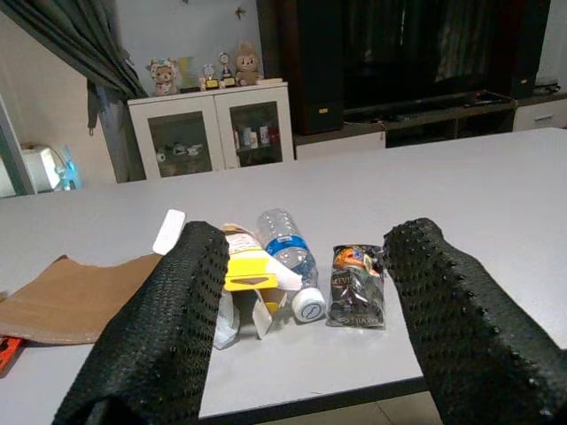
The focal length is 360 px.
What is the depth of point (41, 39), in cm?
144.6
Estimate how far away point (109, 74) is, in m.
1.582
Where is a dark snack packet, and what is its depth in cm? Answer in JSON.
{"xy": [358, 285], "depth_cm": 31.6}
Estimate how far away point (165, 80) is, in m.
1.623
